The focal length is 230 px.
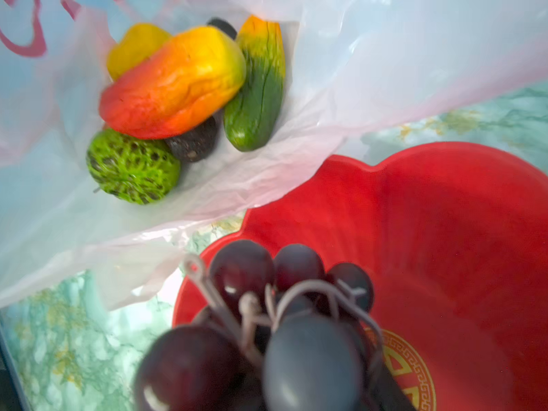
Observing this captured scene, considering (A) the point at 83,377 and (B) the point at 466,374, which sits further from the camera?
(A) the point at 83,377

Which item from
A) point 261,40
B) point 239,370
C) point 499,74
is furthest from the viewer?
point 261,40

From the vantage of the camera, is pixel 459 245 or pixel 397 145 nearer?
pixel 459 245

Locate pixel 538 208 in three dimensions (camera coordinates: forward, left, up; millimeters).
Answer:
(90, -116, -1)

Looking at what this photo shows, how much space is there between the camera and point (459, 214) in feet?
0.382

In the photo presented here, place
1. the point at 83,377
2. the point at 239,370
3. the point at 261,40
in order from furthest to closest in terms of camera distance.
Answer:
the point at 83,377 → the point at 261,40 → the point at 239,370

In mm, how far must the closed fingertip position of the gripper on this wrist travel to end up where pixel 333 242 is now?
78

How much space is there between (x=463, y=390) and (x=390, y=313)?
4.8cm

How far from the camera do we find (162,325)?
0.741 ft

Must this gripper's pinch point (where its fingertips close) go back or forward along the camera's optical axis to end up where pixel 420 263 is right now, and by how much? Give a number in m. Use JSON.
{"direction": "forward", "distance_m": 0.042}

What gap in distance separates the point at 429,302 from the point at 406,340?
1.03 inches

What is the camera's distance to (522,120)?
5.28 inches

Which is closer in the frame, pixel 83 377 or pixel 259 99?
pixel 259 99

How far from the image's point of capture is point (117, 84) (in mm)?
179

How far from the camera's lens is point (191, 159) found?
0.220m

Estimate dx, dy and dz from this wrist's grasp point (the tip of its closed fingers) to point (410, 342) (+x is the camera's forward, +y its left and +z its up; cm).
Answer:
(3.8, -7.3, -2.9)

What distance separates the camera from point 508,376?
109 millimetres

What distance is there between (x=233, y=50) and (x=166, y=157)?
0.336 feet

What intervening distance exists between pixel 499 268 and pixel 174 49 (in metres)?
0.234

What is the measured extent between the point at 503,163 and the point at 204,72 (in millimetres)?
180

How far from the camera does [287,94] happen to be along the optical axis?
21.2 cm

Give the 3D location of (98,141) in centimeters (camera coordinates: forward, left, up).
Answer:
(20.2, 14.3, 4.9)

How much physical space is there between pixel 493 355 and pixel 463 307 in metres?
0.024

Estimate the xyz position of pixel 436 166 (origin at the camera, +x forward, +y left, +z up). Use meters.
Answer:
(0.114, -0.086, 0.019)

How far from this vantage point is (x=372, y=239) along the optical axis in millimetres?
150

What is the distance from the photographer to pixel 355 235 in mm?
155

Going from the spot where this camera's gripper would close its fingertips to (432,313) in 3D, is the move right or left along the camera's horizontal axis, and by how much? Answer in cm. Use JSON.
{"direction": "right", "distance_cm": 8.6}
